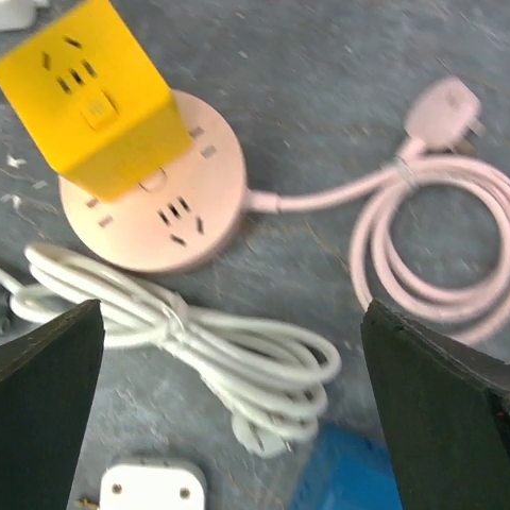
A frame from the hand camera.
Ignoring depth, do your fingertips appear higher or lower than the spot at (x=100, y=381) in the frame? The fingertips are higher in the frame.
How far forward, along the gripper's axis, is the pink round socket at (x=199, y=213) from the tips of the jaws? The forward distance from the fingertips along the tool axis to the pink round socket is 3.5 in.
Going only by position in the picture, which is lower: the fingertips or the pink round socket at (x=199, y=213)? In the picture, the fingertips appear lower than the pink round socket at (x=199, y=213).
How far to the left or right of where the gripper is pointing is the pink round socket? The side offset from the fingertips to the pink round socket works out to 0.7 in to the left.
